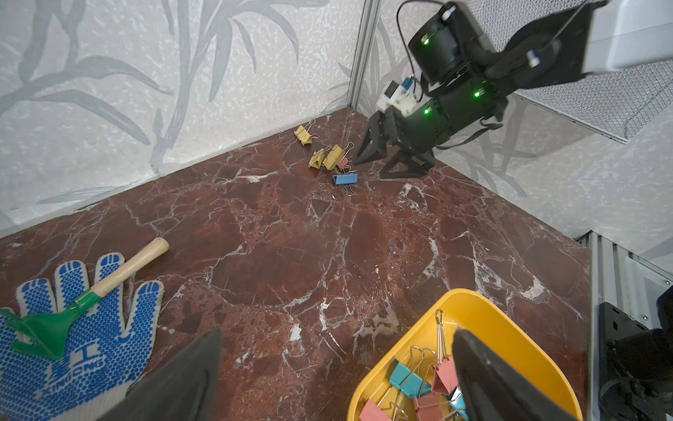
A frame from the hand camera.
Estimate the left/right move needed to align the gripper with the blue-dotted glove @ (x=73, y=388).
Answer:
Left by 25.8cm.
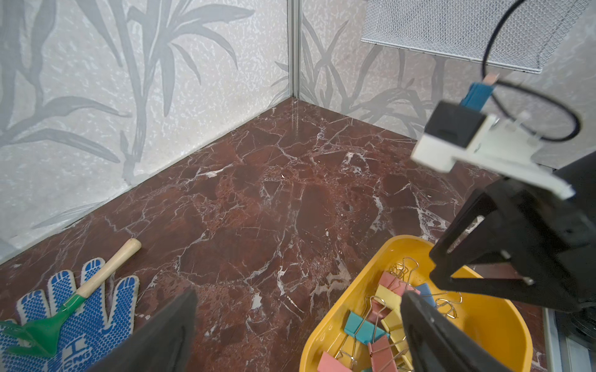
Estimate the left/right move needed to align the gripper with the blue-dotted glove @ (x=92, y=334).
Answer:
Left by 26.3cm.
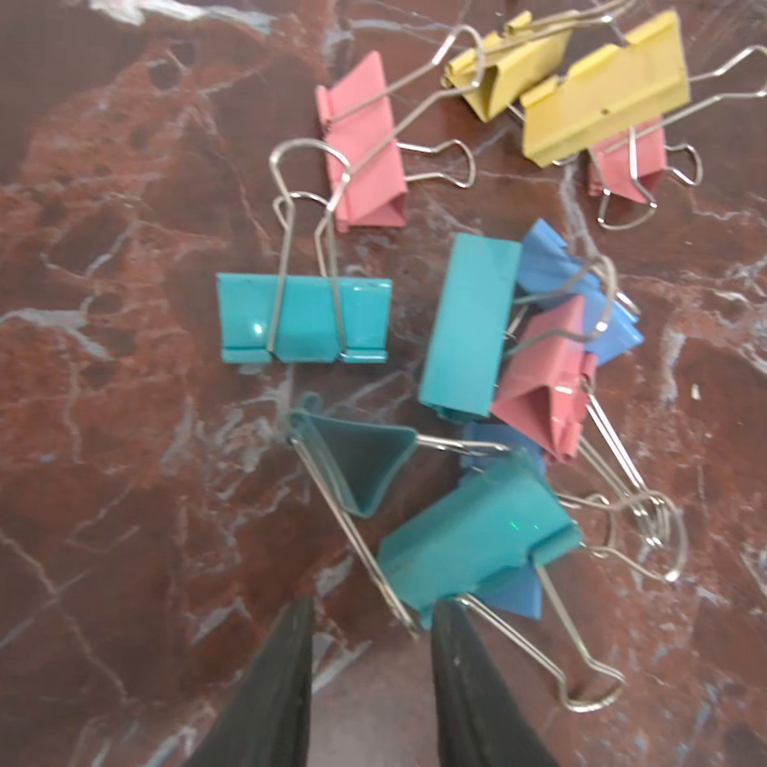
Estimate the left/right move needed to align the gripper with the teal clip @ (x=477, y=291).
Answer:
Right by 3.2cm.
